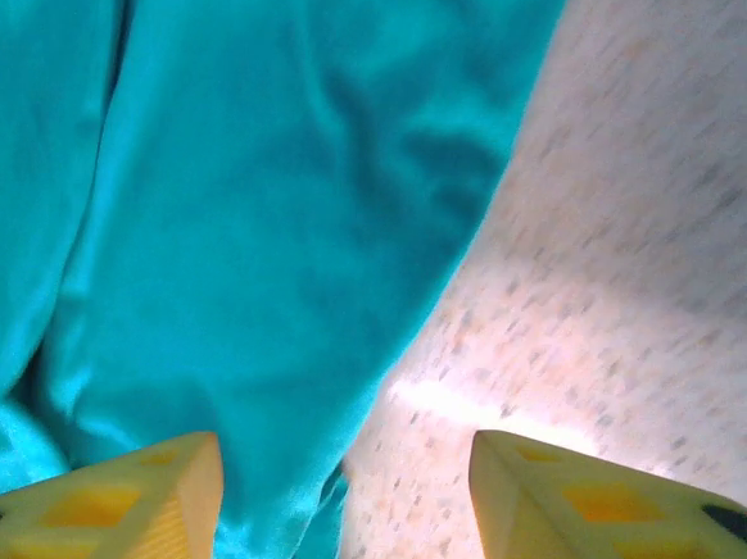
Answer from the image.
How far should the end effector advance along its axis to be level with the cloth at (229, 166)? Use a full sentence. Counting only the direction the gripper points, the cloth at (229, 166) is ahead of the jaw tips by 87 mm.
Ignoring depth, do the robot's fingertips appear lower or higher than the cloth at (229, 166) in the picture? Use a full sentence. The robot's fingertips are lower in the picture.
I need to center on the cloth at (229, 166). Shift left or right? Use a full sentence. Relative to the gripper, the cloth at (229, 166) is on the left.
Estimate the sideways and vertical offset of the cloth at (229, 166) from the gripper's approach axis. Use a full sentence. The alignment correction needed for the cloth at (229, 166) in the gripper's frame is 36 mm left and 32 mm up.
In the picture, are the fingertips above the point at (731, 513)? Yes.
